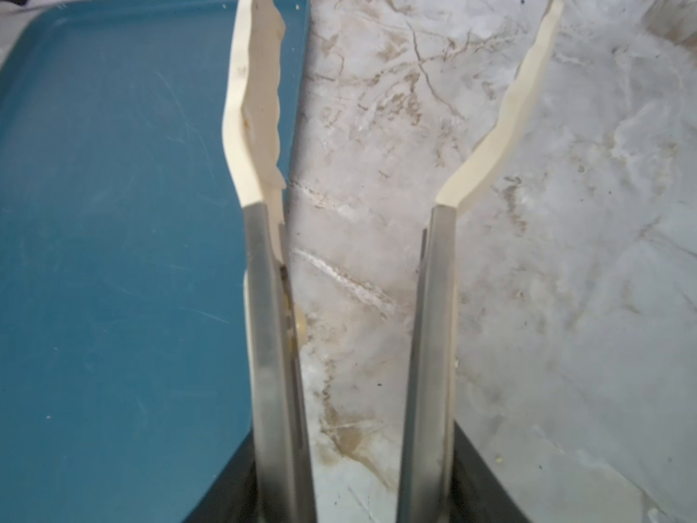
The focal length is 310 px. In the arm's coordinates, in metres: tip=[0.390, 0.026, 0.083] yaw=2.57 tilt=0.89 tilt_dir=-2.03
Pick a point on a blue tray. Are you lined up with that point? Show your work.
Blue tray: pixel (87, 410)
Where the gripper would land if lowered vertically: (370, 409)
Error right in the image ~ -0.149 m
Error up in the image ~ 0.001 m
Image right, in the arm's axes = (cos(yaw), sin(yaw)) = (cos(2.57), sin(2.57)) = (-0.841, 0.541)
Image up, in the arm's axes = (-sin(yaw), cos(yaw)) = (-0.541, -0.841)
Move = error right * image right + error up * image up = -0.149 * (-0.841, 0.541) + 0.001 * (-0.541, -0.841) = (0.125, -0.081) m
Target = tip + move = (0.390, 0.026) + (0.125, -0.081) = (0.515, -0.055) m
Length of the move = sqrt(0.125**2 + (-0.081)**2) = 0.149 m
Lined up (within 0.02 m)? 0.149 >= 0.02, so no
